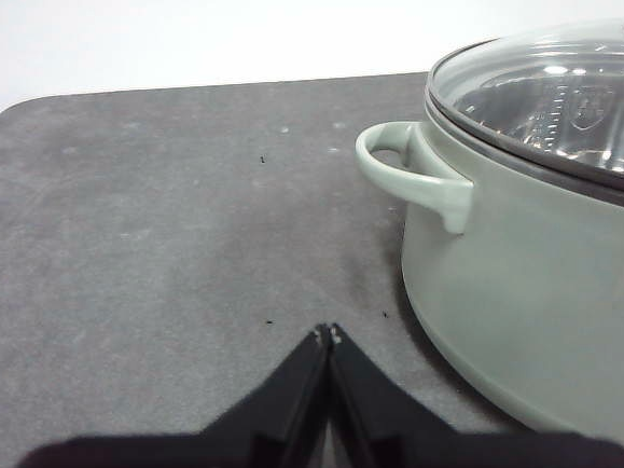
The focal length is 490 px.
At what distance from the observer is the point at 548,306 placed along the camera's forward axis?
0.598ft

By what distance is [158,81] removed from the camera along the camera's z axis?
0.731m

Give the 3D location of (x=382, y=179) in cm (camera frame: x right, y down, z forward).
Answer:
(2.9, -2.3, 20.4)

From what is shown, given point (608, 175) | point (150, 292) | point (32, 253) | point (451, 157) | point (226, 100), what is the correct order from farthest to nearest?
1. point (226, 100)
2. point (32, 253)
3. point (150, 292)
4. point (451, 157)
5. point (608, 175)

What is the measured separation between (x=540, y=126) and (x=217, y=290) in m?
0.238

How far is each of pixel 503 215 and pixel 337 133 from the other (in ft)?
1.306

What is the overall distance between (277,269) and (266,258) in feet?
0.055

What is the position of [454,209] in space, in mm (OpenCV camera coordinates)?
(58, -10, 198)

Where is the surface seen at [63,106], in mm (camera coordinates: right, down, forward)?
(-341, -175, 688)

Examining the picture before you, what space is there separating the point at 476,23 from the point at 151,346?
68.8 centimetres

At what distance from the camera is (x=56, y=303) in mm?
331

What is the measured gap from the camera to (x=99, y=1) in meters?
0.664

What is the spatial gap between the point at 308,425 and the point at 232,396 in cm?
17.7

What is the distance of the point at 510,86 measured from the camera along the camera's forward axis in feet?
0.981

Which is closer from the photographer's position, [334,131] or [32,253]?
[32,253]

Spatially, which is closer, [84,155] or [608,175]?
[608,175]

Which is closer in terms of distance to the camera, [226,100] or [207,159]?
[207,159]

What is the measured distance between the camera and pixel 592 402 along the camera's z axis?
18.6 centimetres

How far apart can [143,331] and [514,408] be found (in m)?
0.214

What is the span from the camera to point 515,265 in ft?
0.615

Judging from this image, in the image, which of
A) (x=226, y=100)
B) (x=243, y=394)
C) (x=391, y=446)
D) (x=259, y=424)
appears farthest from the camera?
(x=226, y=100)

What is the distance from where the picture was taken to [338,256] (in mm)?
362

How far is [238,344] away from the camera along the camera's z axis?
29.2cm
